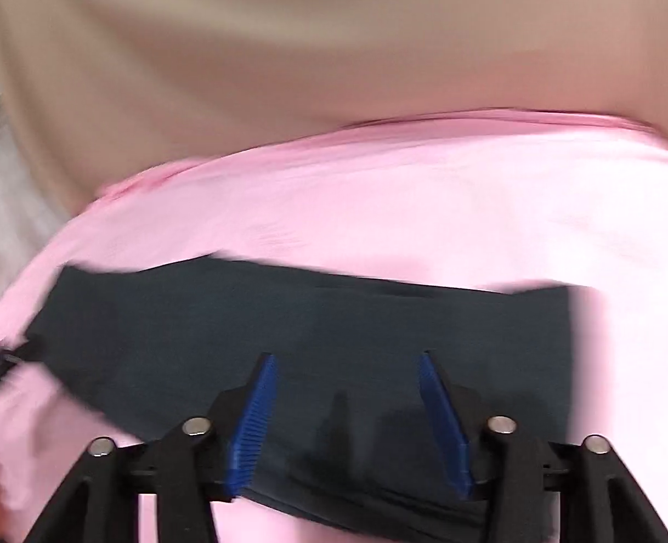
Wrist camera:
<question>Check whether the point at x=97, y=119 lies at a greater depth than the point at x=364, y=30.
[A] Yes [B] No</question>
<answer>[A] Yes</answer>
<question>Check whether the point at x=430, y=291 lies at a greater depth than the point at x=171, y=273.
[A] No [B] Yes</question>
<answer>[A] No</answer>
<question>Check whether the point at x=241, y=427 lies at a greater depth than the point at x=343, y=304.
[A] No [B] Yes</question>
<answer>[A] No</answer>
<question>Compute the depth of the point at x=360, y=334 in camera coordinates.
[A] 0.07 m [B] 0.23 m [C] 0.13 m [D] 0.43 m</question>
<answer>[B] 0.23 m</answer>
